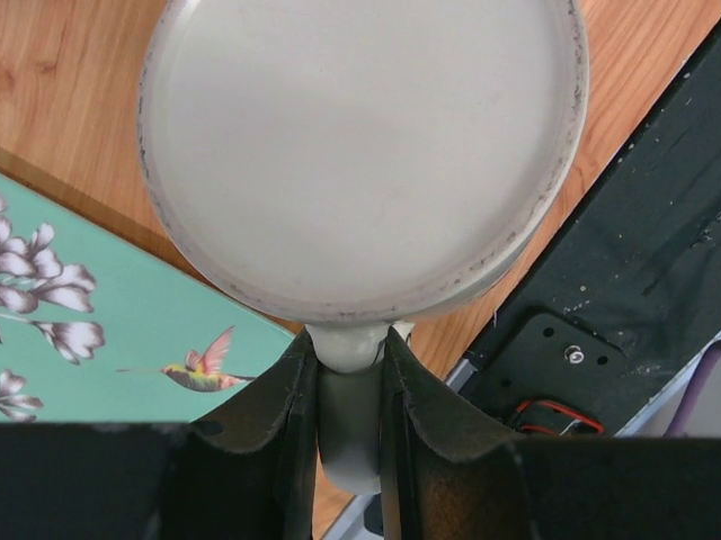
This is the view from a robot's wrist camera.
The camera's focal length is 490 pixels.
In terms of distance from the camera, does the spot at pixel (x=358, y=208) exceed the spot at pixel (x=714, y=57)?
No.
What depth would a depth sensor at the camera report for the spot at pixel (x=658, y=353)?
About 28.7 centimeters.
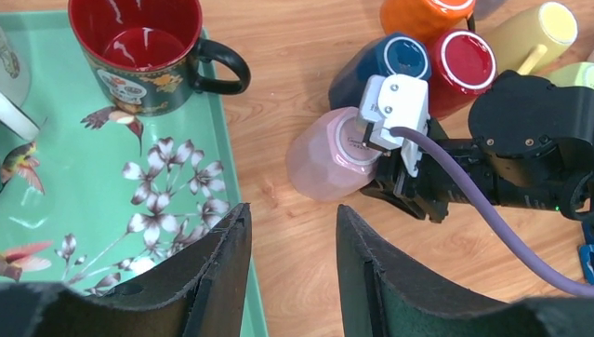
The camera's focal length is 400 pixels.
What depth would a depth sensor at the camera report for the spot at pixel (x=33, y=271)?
About 36.3 centimeters.
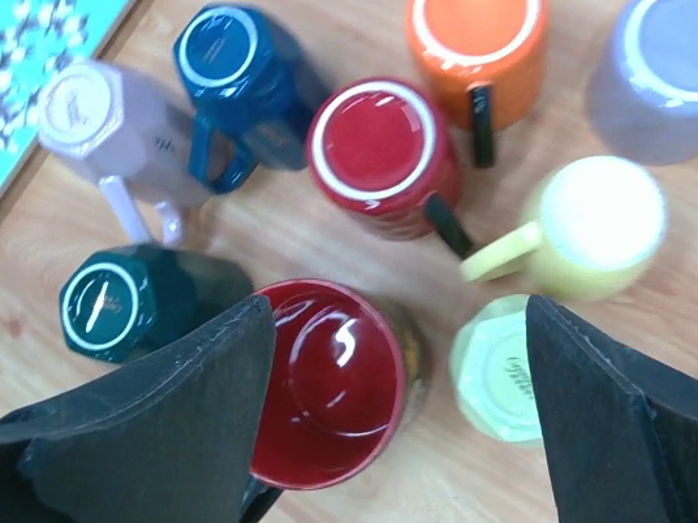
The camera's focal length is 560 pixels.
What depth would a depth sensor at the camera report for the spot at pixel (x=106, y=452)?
About 6.8 centimeters.
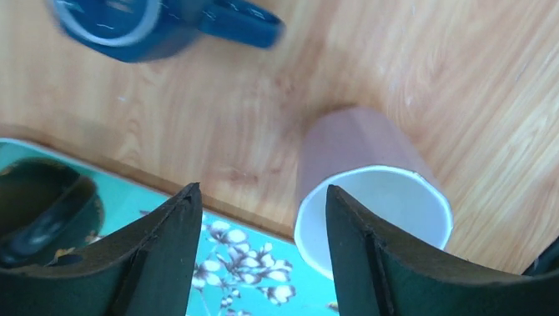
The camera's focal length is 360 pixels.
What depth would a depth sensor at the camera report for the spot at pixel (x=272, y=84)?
About 27.3 centimeters.
